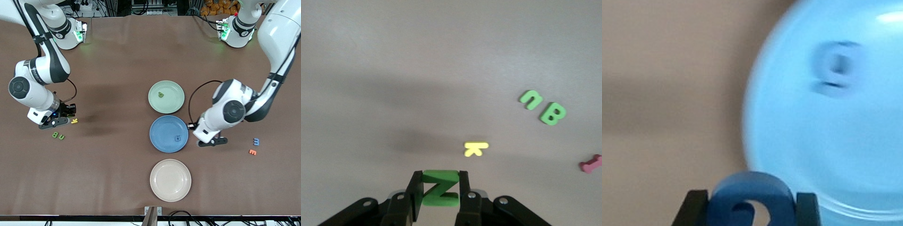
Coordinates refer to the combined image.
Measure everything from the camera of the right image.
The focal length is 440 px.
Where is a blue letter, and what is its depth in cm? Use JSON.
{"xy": [749, 217], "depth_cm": 14.8}
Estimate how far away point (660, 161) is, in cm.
27.4
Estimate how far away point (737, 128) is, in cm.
27.4
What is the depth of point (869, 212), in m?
0.29
